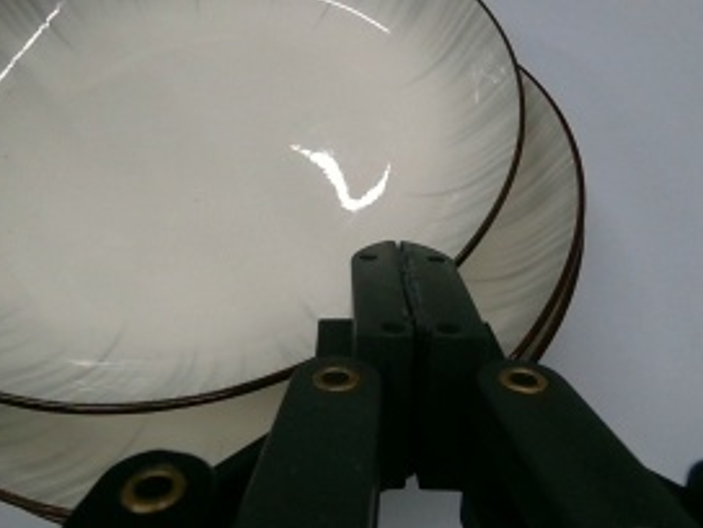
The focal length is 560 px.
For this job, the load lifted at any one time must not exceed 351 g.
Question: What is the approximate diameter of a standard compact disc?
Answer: A standard compact disc is approximately 12 centimetres in diameter.

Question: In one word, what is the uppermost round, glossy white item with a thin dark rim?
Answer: Plate

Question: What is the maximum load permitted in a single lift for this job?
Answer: 351 g

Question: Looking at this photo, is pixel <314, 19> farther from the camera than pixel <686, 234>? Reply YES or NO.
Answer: YES

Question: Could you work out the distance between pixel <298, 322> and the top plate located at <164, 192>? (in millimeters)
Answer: approx. 71 mm

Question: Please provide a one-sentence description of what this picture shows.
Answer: A dark gripper with closed jaws is positioned over stacked, glossy white plates with dark brown rims, which rest on a pale surface.

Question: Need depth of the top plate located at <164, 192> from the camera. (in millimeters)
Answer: approx. 187 mm

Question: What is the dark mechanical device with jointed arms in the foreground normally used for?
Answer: It is normally used for grasping and holding objects.

